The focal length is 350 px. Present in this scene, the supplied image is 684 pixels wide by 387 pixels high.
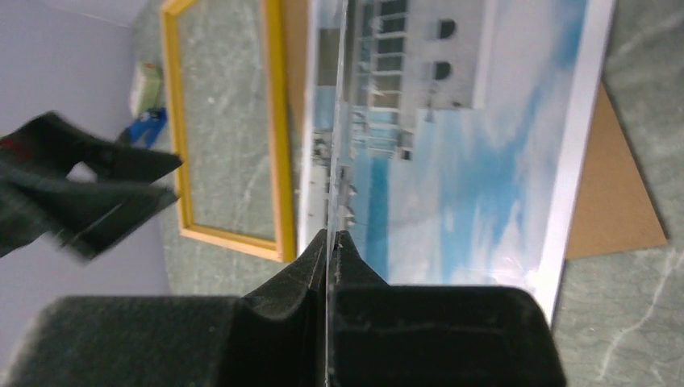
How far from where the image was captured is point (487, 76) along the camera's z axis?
0.288 m

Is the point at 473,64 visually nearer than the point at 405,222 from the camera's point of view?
Yes

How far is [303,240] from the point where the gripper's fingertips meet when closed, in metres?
0.326

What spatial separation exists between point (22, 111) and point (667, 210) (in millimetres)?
971

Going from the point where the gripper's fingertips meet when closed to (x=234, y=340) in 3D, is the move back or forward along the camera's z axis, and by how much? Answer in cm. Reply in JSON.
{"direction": "back", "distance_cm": 11.8}

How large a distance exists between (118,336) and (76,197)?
30.1cm

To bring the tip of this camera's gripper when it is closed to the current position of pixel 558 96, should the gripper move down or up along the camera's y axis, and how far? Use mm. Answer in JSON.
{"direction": "up", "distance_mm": 89}

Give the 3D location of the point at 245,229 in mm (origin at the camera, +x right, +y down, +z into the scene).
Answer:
(-165, 60, 563)

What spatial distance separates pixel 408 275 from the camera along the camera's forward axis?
360 millimetres

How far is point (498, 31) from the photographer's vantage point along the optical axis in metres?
0.278

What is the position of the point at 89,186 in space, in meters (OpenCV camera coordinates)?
(-0.200, -0.004, 0.267)

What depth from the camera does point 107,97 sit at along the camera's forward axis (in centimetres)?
78.4

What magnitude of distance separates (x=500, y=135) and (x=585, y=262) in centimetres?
11.5

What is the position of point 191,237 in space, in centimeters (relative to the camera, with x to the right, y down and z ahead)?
(-30.4, 8.8, 67.6)

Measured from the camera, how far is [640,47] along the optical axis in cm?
22.4

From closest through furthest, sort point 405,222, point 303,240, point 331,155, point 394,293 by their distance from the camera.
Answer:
point 394,293
point 405,222
point 331,155
point 303,240

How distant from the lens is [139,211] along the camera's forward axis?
289 mm

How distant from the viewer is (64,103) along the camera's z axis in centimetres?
72.6

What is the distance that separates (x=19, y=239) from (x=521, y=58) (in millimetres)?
432

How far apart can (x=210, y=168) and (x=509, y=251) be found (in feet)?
1.683

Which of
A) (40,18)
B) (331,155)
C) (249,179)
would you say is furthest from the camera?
(40,18)

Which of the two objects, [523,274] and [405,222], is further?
[405,222]

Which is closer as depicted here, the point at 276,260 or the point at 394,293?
the point at 394,293

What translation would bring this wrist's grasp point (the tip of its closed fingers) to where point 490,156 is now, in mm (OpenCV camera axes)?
(125, -48, 144)

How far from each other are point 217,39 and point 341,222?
0.379 meters

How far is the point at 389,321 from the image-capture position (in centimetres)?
3.1

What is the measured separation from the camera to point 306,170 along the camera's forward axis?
44.5cm
